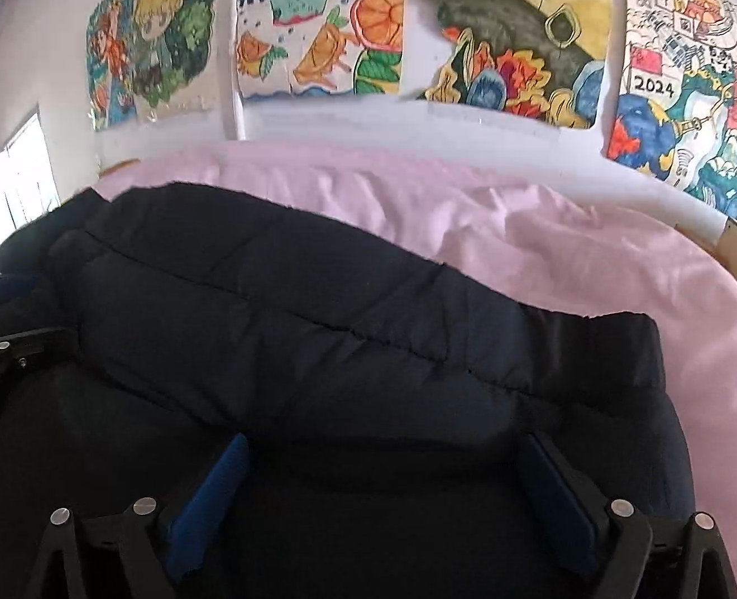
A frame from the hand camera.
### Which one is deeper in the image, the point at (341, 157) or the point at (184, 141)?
point at (184, 141)

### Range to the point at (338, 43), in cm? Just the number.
38

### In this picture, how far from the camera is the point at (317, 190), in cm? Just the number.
33

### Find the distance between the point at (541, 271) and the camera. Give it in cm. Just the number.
25

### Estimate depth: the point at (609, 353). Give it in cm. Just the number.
11

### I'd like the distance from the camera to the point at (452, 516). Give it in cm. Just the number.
8

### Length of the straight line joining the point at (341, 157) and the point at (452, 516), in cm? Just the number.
40

